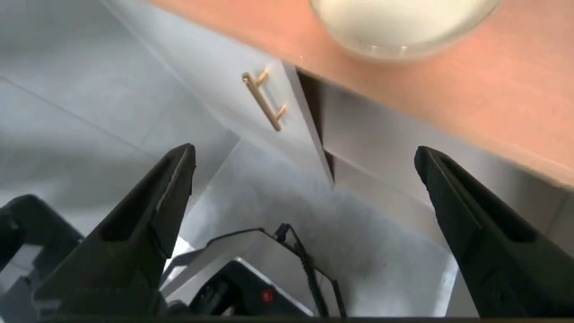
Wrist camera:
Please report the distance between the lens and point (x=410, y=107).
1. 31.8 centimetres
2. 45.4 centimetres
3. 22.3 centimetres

3.

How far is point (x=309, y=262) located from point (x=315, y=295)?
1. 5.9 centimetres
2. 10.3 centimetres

2.

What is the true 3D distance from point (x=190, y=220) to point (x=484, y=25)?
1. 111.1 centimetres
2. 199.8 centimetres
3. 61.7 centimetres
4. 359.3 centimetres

1.

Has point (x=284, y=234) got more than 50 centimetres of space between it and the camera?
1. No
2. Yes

2.

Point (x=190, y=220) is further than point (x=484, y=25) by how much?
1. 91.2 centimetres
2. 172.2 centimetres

1.

